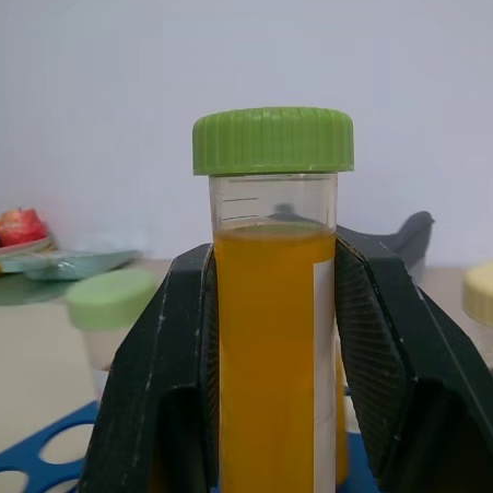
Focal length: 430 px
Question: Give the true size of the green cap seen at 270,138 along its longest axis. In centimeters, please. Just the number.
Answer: 3.2

